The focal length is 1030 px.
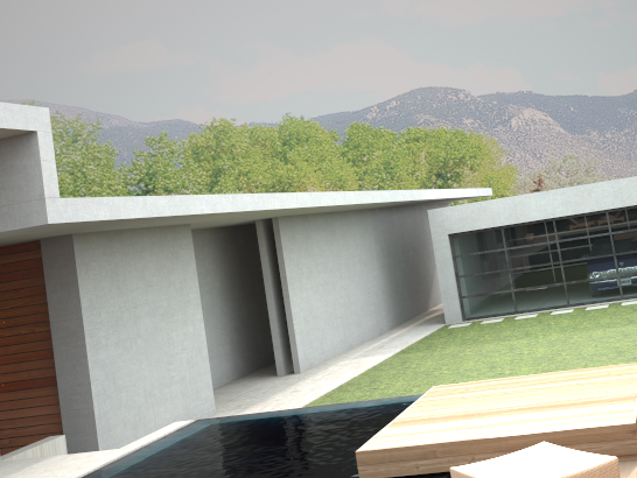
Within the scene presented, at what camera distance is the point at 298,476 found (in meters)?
8.38

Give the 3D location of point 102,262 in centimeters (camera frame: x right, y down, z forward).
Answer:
(-284, 29, 1393)

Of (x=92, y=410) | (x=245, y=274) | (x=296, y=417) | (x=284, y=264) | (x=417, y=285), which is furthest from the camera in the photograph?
(x=417, y=285)

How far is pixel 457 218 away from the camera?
24862 mm

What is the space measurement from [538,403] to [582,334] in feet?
36.6

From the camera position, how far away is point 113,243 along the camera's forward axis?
1426 cm

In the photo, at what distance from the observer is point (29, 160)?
10.3m

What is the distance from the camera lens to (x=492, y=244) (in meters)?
24.8

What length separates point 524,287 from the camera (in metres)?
24.6

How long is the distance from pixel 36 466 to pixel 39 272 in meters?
3.61

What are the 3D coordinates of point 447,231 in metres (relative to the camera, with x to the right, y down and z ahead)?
(3.12, -0.19, 24.96)

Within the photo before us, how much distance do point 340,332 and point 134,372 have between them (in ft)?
28.0

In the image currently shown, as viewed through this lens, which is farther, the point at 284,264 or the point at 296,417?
the point at 284,264

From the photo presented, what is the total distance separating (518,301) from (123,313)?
12.7m

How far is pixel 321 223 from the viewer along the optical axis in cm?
2226

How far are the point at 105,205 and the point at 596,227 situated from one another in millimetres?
15396

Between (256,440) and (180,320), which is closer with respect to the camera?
(256,440)

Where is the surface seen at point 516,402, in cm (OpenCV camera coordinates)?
(161, 132, 848)

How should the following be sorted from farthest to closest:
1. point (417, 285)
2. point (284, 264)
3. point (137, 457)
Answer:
point (417, 285) → point (284, 264) → point (137, 457)

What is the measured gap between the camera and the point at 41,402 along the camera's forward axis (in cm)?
1390

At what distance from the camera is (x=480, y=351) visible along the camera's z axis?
62.1ft

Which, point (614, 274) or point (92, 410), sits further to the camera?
point (614, 274)

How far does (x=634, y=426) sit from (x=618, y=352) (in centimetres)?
926
